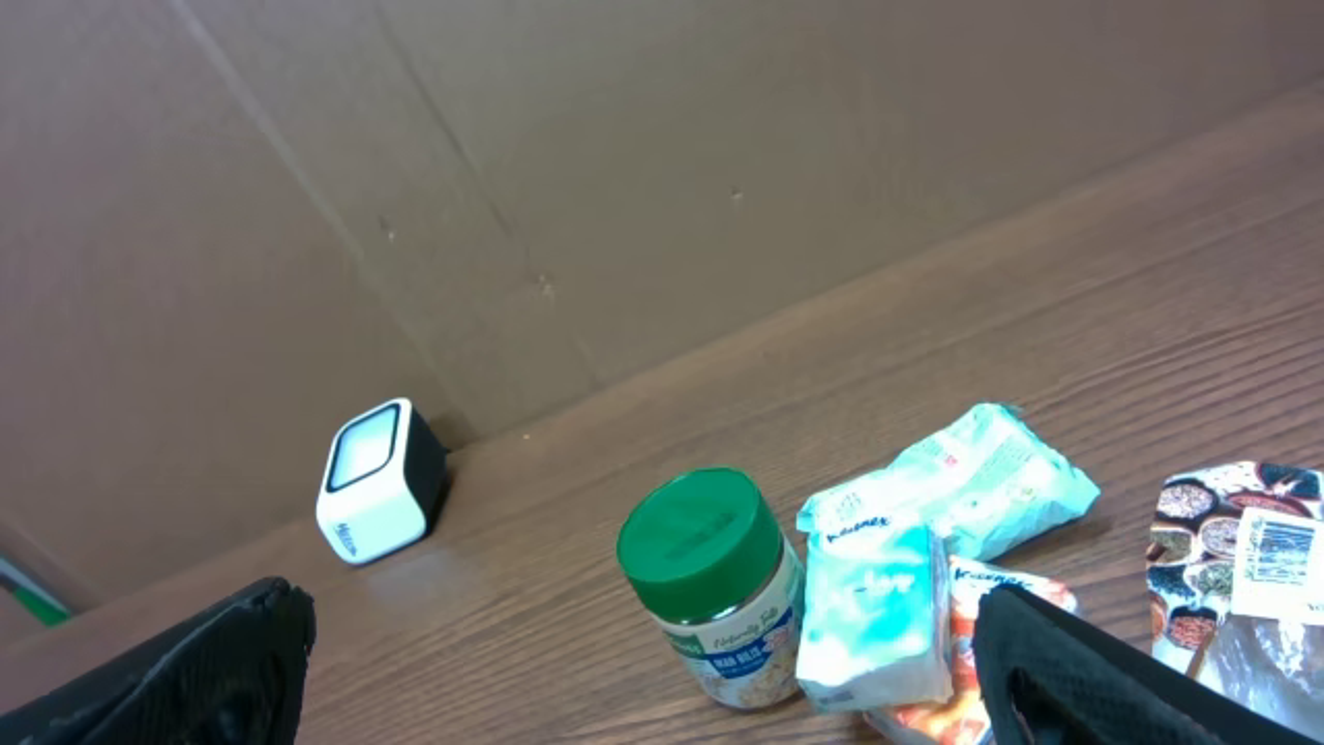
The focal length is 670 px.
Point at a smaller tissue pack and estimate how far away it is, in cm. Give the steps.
Pixel: (871, 663)
Edge pixels: (806, 615), (946, 612)
Span in the image = sqrt((946 - 806)^2 + (615 - 612)^2) = 140 px
Physical span ≈ 4.9 cm
Distance = focal length * physical span / span in the image = 670 * 4.9 / 140 = 23.5 cm
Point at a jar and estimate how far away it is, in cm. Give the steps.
Pixel: (706, 551)
Edge pixels: (664, 487), (789, 695)
Span in the image = sqrt((789 - 664)^2 + (695 - 487)^2) = 243 px
Physical span ≈ 10.0 cm
Distance = focal length * physical span / span in the image = 670 * 10.0 / 243 = 27.6 cm
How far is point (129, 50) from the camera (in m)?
0.550
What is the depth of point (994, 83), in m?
0.528
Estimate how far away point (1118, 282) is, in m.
0.419
